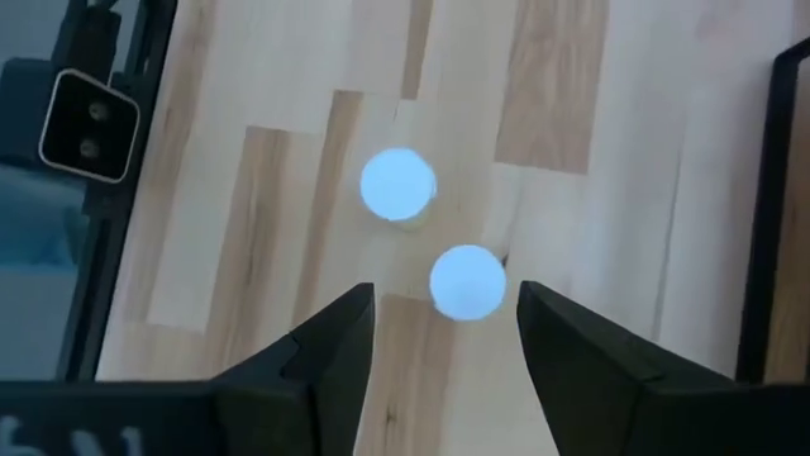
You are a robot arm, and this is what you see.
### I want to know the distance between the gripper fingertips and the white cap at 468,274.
3.4 cm

